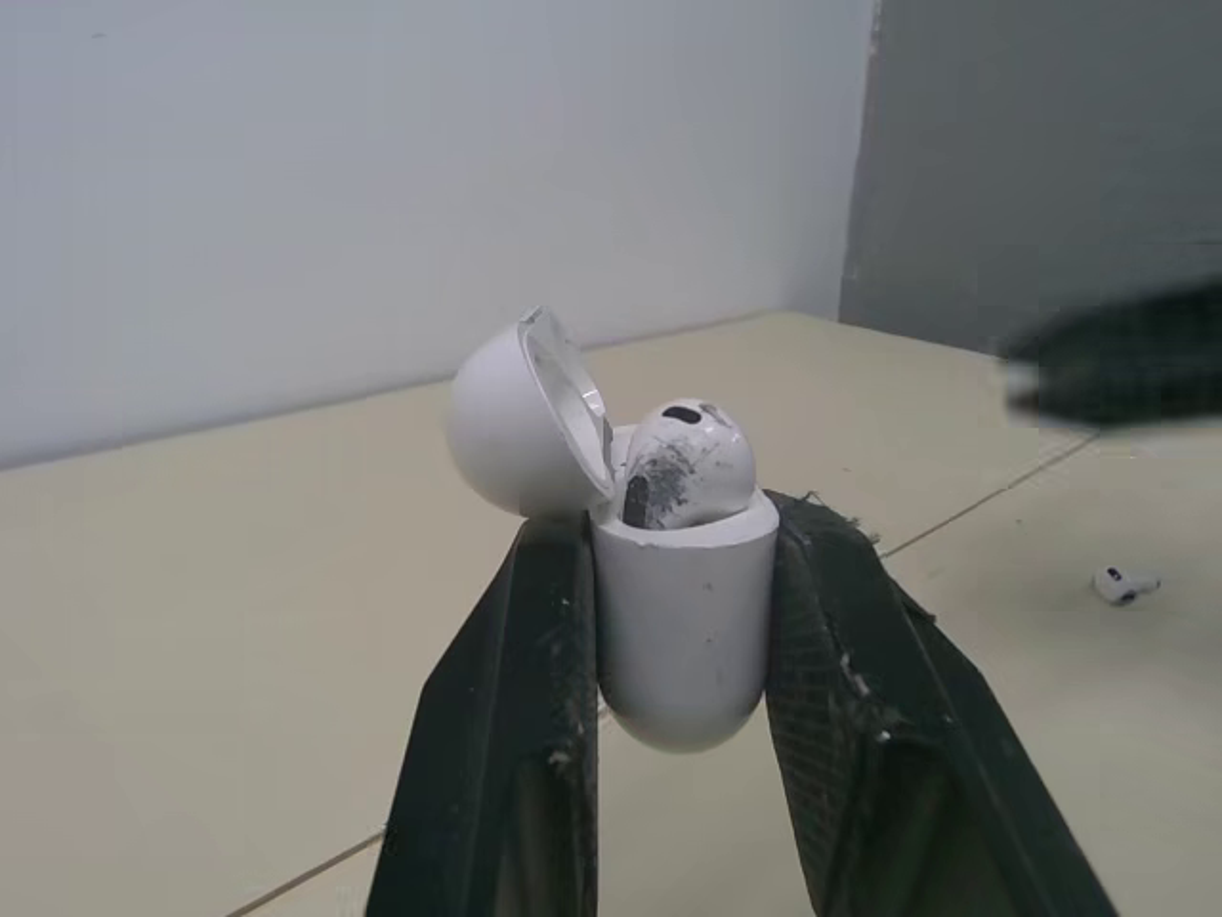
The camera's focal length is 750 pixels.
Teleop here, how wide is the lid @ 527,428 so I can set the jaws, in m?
About 0.018 m
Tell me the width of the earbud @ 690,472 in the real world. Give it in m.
About 0.013 m
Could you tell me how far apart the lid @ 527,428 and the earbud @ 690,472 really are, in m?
About 0.017 m
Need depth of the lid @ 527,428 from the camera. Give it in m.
About 0.076 m
